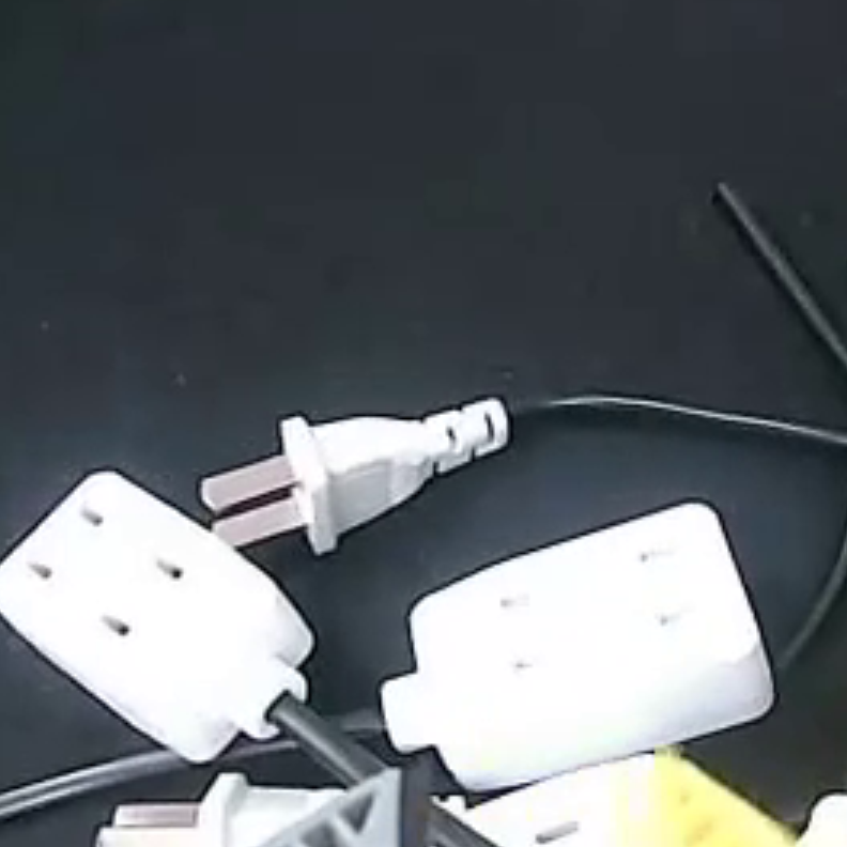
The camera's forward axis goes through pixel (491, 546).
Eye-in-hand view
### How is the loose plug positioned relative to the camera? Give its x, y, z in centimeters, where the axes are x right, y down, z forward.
(-2.3, -1.1, 23.0)

